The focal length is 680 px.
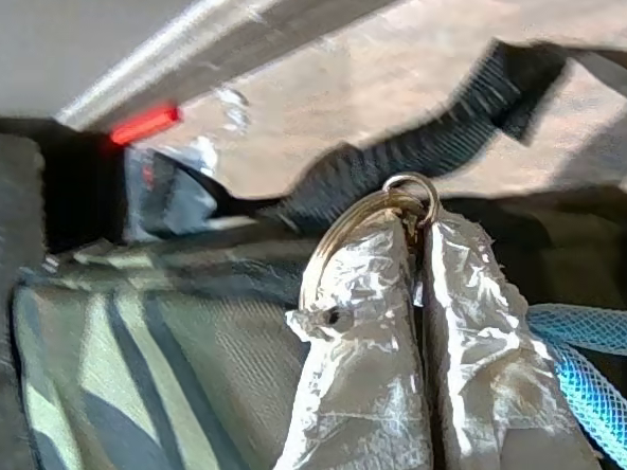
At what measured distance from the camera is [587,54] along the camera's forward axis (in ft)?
0.849

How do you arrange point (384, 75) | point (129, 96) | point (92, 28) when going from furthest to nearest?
1. point (129, 96)
2. point (92, 28)
3. point (384, 75)

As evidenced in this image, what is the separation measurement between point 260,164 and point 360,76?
143mm

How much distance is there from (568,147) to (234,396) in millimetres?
178

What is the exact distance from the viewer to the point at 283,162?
47.6 cm

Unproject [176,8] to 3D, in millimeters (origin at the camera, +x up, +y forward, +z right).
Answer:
(126, 392, -76)

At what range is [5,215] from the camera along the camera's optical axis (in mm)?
689

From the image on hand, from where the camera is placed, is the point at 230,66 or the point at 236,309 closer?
the point at 236,309

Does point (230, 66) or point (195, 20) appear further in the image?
point (230, 66)

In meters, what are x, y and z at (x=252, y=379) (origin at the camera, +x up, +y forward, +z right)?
(-0.035, 0.162, -0.014)

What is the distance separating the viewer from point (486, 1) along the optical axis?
0.296 meters

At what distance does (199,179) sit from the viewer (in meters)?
0.600

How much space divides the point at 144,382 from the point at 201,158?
411mm

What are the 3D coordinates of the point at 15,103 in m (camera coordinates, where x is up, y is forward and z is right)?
(0.117, 0.630, -0.265)

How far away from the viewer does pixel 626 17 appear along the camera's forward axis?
244 mm

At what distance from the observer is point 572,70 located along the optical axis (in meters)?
0.265

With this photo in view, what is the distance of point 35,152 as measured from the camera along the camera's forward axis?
0.712 metres

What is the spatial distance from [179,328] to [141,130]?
53.9 cm

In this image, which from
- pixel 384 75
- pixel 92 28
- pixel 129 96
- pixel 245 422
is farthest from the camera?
pixel 129 96

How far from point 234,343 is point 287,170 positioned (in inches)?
12.47

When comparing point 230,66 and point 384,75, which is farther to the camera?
point 230,66

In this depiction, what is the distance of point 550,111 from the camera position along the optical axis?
27.6 centimetres

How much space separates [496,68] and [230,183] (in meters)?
0.303
